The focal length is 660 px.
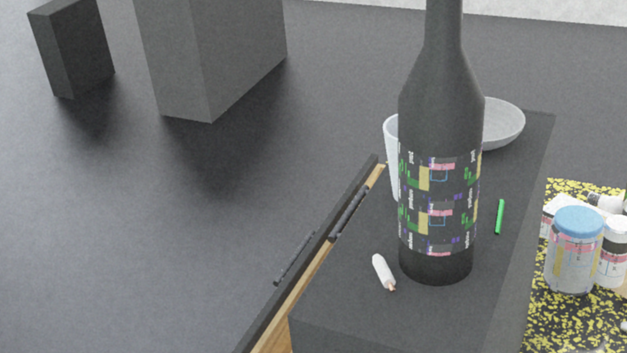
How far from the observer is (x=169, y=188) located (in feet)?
8.744

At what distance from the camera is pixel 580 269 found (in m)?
1.139

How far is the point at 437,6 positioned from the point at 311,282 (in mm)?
309

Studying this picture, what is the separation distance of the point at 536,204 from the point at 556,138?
2045mm

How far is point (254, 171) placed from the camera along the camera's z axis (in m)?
2.717

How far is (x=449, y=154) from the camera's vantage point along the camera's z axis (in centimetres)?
56.4

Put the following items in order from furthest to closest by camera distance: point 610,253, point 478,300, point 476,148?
point 610,253 → point 478,300 → point 476,148

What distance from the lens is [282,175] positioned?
268.0 centimetres

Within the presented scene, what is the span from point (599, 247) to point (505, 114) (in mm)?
395

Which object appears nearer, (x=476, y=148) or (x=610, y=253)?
(x=476, y=148)

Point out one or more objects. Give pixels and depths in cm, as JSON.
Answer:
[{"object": "jar", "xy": [574, 249], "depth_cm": 111.8}]

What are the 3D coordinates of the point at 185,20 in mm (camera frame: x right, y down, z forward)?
(-543, -661, 2822)

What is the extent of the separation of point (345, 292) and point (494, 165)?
0.931 feet

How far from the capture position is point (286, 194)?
256.9 centimetres

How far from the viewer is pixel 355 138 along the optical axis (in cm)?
287.7

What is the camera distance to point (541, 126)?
34.83 inches

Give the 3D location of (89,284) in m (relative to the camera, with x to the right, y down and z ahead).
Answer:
(-0.747, 0.359, 2.225)
